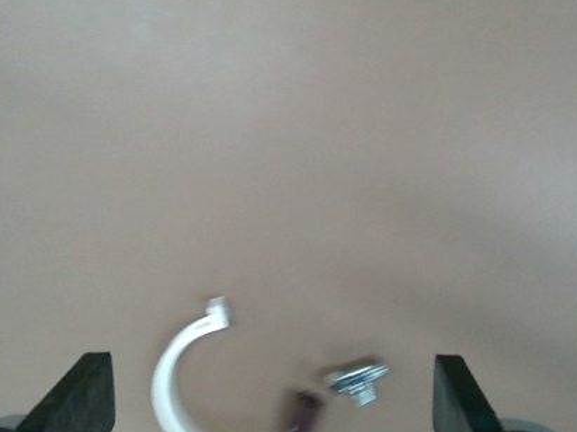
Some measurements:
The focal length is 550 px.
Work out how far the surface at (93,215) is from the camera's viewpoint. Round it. 23 in, roughly.
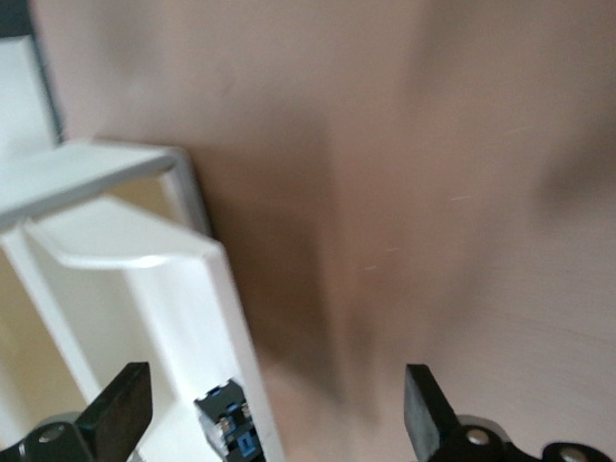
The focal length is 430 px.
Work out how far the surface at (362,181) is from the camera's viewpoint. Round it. 10 in, roughly.
